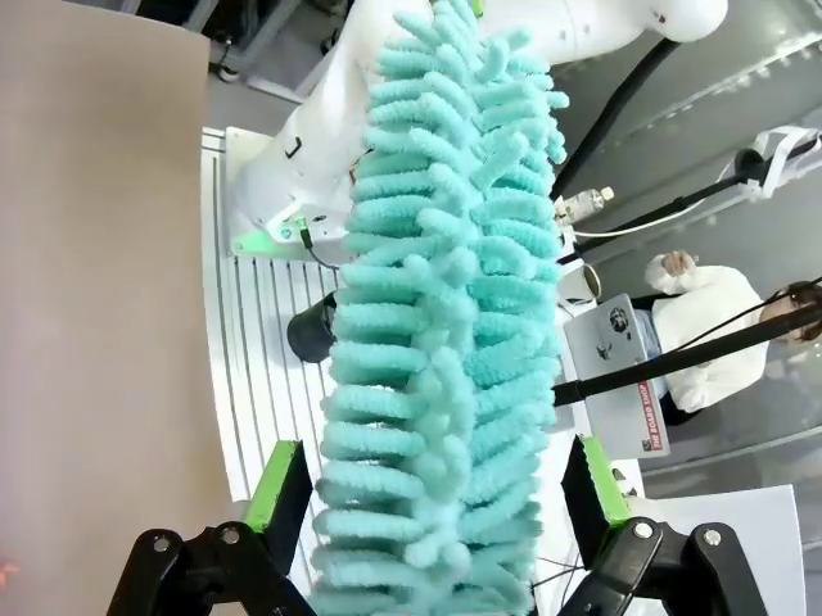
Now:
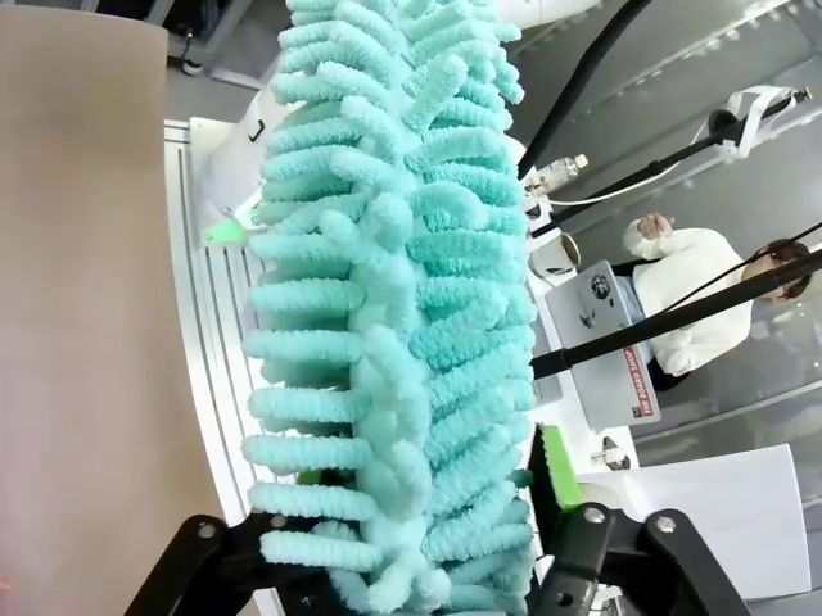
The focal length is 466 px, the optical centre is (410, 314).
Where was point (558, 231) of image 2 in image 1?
[580, 262]
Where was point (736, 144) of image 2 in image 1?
[760, 184]
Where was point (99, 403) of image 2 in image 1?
[123, 399]
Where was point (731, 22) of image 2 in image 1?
[762, 59]
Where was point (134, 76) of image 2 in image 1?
[175, 82]
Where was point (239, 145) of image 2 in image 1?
[275, 159]
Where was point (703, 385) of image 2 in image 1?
[713, 422]
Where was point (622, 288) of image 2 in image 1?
[640, 321]
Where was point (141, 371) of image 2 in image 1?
[167, 372]
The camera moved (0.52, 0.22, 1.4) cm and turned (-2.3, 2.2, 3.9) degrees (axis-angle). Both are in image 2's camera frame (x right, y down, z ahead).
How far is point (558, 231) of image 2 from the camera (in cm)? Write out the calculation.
In image 1: (580, 262)
Lens distortion: too large to triangulate
Estimated depth ≈ 108.2 cm
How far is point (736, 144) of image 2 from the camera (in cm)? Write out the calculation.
In image 1: (760, 184)
Lens distortion: too large to triangulate
Estimated depth ≈ 89.5 cm
